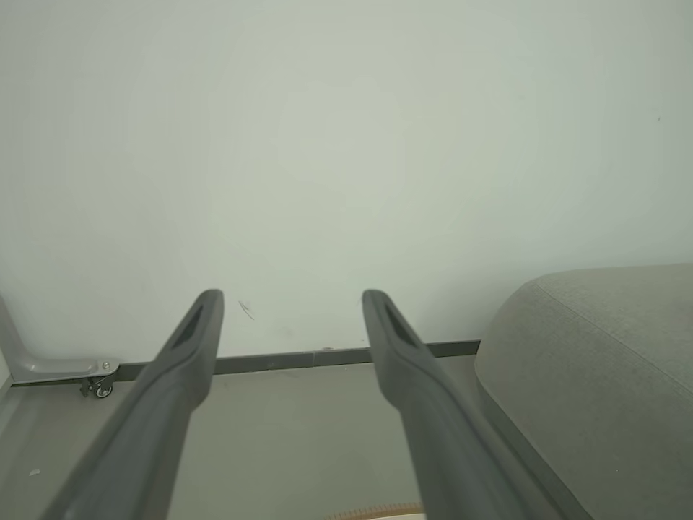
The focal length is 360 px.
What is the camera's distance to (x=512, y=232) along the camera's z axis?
85.7cm

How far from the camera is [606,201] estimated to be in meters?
0.87

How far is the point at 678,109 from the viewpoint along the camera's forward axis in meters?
0.80

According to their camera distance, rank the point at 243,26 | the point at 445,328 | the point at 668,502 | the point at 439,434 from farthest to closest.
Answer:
the point at 445,328, the point at 243,26, the point at 668,502, the point at 439,434

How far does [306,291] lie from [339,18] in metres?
0.53

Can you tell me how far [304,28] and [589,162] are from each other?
659mm

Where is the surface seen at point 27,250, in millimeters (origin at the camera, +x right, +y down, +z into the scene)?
(-611, -16, 592)

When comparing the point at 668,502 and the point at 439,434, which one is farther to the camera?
the point at 668,502

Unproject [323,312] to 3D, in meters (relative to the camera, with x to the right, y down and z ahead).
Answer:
(-0.057, 0.124, 0.836)

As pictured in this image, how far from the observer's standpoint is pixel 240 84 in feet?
1.89

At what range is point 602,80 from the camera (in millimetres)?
726

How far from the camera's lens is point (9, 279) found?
1.980ft

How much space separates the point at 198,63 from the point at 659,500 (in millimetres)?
862

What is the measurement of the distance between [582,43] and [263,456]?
976 millimetres

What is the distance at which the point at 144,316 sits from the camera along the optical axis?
72.0cm

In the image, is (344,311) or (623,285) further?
(344,311)

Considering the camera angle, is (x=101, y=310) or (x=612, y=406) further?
(x=101, y=310)

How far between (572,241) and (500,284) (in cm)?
19.3

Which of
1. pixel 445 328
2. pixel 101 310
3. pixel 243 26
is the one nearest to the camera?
pixel 243 26

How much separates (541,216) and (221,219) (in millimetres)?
703

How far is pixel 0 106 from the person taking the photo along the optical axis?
487 mm

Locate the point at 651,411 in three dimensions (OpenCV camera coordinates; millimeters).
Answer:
(367, 183, 462)

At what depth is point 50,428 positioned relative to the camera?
0.63 m
